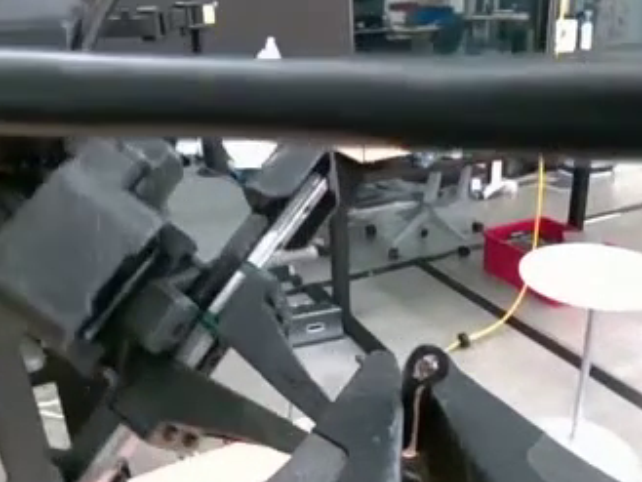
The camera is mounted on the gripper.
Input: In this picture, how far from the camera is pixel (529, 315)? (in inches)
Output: 112.7 in
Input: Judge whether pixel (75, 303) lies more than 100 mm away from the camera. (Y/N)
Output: Y
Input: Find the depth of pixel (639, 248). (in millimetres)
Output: 3476 mm
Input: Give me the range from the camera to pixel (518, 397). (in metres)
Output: 2.291 m
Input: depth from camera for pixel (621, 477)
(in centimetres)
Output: 185.1 cm
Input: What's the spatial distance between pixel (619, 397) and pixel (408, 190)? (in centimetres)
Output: 181.6 cm
